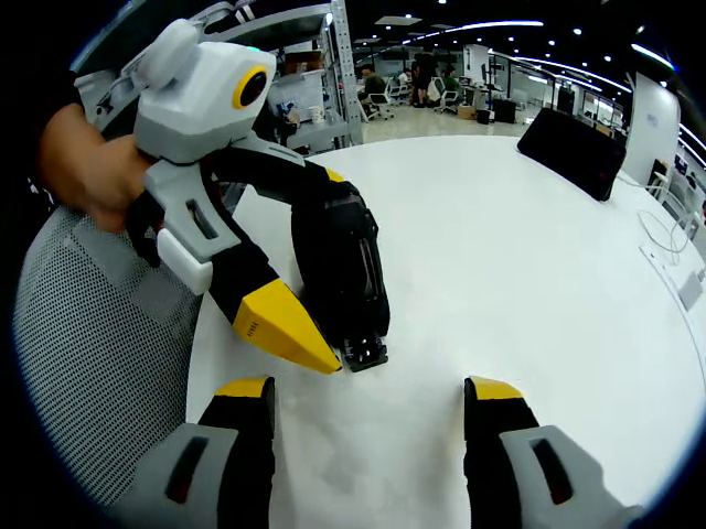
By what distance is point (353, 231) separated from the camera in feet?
0.37

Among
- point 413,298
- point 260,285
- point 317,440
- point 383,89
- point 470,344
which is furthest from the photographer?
point 383,89

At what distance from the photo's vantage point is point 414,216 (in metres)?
0.24

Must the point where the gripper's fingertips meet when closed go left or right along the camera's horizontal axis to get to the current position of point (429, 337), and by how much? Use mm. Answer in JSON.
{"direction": "right", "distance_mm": 41}

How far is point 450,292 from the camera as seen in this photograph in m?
0.17

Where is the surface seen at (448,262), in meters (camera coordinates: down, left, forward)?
(-0.007, -0.073, 0.189)

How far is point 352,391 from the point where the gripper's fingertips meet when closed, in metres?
0.02

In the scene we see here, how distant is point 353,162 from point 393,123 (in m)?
3.70

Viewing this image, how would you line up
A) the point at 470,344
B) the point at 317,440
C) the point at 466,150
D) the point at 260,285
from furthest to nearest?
the point at 466,150
the point at 470,344
the point at 317,440
the point at 260,285

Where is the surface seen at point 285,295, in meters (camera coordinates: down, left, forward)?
(0.010, 0.031, 0.090)

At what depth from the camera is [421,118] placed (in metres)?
3.47

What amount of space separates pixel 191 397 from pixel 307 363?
0.13 meters

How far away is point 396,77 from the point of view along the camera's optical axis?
3.65m

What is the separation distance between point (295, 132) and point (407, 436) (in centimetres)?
103.8

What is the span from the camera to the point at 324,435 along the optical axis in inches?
4.37

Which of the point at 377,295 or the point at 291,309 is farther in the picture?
the point at 377,295

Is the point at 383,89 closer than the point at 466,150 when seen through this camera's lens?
No

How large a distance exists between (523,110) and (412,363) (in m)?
6.07

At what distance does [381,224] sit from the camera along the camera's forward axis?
23.7 cm

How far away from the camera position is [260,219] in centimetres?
28.2

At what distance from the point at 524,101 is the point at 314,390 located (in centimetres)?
630.4

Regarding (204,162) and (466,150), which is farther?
(466,150)

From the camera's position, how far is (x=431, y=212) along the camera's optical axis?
0.794 ft

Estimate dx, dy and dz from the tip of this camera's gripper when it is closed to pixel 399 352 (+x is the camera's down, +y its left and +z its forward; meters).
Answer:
(-0.009, -0.020, 0.018)

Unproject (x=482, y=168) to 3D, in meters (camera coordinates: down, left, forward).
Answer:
(-0.165, -0.193, 0.315)

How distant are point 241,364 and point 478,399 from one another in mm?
156

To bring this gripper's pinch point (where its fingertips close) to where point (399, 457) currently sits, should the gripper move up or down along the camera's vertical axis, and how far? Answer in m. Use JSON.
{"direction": "down", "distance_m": 0.041}
